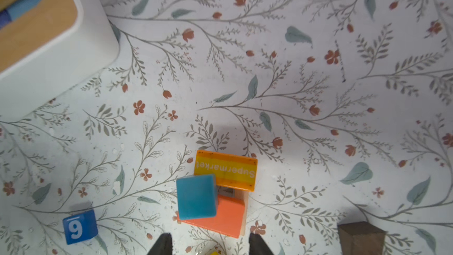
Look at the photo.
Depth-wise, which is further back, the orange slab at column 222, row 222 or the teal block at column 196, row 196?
The orange slab is more distant.
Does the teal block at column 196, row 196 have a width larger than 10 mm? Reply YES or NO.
YES.
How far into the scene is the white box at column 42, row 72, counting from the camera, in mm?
193 mm or so.
